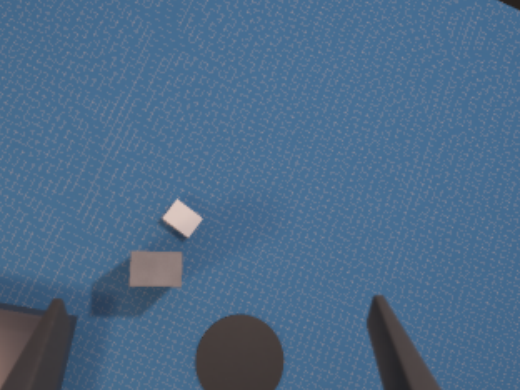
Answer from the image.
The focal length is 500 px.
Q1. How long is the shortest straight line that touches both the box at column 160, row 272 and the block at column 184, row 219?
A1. Around 2.2 centimeters.

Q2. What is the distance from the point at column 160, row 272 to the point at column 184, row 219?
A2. Around 10.9 centimeters.

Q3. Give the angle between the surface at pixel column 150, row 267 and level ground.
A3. Around 0 degrees.

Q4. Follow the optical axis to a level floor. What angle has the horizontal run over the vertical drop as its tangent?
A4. Around 15 degrees.

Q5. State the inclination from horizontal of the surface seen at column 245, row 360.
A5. Around 0 degrees.

